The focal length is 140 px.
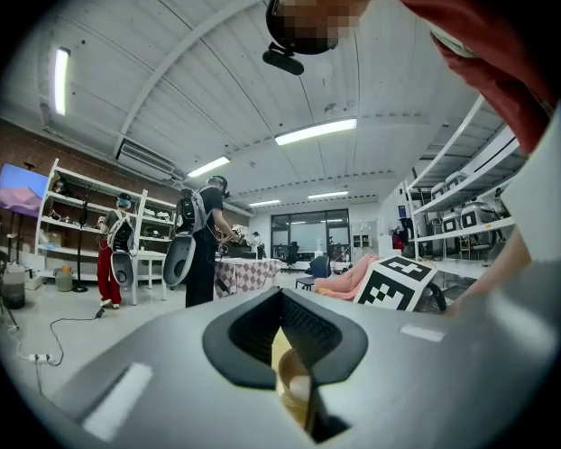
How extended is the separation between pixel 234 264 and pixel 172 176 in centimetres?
302.2

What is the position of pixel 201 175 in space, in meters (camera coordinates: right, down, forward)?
(-2.012, -1.255, 3.048)

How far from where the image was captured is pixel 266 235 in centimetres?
432.6

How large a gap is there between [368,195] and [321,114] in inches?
139.75

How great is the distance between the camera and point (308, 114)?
5.862 ft

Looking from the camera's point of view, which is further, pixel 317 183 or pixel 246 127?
pixel 317 183

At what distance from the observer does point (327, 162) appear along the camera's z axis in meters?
3.10

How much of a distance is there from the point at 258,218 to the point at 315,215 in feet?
6.21

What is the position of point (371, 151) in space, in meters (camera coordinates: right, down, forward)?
(2.192, -1.735, 2.691)

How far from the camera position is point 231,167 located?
296.6 centimetres

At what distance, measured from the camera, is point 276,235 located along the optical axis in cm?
435.9

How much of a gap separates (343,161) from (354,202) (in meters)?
1.77

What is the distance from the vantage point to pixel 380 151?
2.62 metres

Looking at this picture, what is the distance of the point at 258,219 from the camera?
14.890 ft

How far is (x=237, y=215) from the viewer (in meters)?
4.54

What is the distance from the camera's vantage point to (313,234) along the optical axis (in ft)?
13.86

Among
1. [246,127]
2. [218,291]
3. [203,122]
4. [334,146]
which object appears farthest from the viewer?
[334,146]

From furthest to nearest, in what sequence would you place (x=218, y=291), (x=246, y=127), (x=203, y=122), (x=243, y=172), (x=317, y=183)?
(x=317, y=183), (x=243, y=172), (x=246, y=127), (x=203, y=122), (x=218, y=291)

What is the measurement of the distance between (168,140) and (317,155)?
3.04 metres

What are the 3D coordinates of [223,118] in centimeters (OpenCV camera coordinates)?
(-85.6, -160.1, 163.1)

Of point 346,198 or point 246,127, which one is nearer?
point 246,127

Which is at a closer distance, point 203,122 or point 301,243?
point 203,122

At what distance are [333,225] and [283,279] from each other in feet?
7.46
